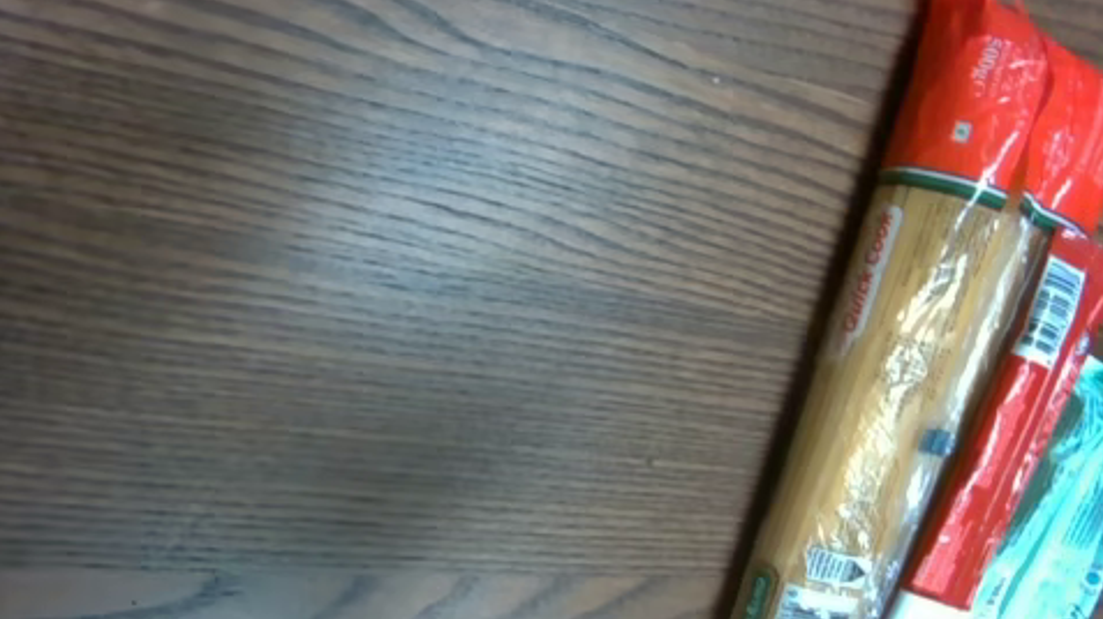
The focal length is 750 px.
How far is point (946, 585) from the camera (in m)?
0.247
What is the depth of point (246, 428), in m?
0.196
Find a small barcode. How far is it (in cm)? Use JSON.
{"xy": [1055, 306], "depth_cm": 23.5}
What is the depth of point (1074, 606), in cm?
30.5
